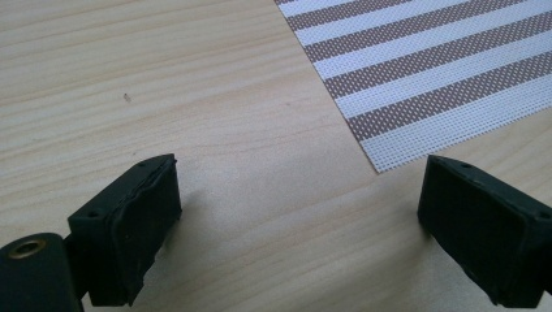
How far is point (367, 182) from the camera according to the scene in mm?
106

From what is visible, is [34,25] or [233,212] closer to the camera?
[233,212]

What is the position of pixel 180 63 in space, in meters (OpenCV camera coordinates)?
(-0.045, -0.044, 0.133)

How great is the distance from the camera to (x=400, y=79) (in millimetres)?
128

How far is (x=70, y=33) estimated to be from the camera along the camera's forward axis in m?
0.142

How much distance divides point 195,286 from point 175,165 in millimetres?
39

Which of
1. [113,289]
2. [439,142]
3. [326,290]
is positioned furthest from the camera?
[439,142]

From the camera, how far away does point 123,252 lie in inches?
2.40

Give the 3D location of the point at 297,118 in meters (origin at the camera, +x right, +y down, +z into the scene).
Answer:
(0.009, -0.016, 0.118)

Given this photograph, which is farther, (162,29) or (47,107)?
(162,29)

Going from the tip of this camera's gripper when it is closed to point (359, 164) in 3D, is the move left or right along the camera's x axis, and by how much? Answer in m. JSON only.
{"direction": "right", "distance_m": 0.023}

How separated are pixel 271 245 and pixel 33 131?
0.108 meters

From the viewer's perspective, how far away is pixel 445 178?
0.244 ft

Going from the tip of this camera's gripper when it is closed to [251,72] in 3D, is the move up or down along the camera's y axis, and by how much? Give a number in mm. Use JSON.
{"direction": "up", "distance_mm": 46}

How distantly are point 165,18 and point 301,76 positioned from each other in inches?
3.13

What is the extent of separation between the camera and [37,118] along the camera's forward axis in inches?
4.65

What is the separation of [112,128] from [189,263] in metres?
0.065

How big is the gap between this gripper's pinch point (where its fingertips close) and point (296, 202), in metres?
0.015

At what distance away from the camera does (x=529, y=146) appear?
11.3 cm

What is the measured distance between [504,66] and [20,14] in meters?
0.245

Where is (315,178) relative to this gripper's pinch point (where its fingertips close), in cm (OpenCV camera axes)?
(0.5, 0.1, -0.7)

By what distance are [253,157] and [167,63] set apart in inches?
2.58

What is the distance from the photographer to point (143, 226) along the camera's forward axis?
69mm

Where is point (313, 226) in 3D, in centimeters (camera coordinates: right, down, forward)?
(1.3, 2.5, 9.8)

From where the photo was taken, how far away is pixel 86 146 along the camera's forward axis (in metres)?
0.112

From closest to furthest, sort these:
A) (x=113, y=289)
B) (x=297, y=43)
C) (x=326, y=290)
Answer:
(x=113, y=289) < (x=326, y=290) < (x=297, y=43)

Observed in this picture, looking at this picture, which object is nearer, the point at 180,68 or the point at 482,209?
the point at 482,209
